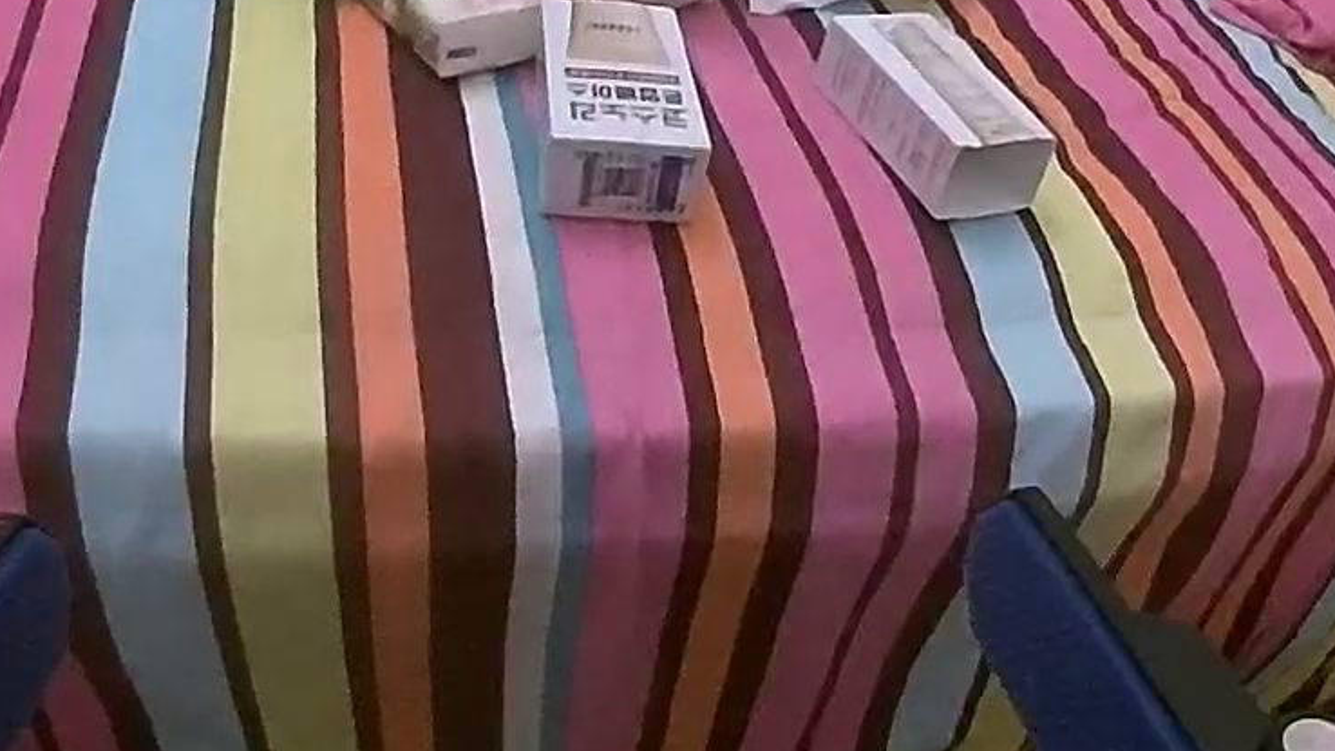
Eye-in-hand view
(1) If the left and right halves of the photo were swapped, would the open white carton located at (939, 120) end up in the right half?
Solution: No
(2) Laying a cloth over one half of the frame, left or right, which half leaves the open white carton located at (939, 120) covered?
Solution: Right
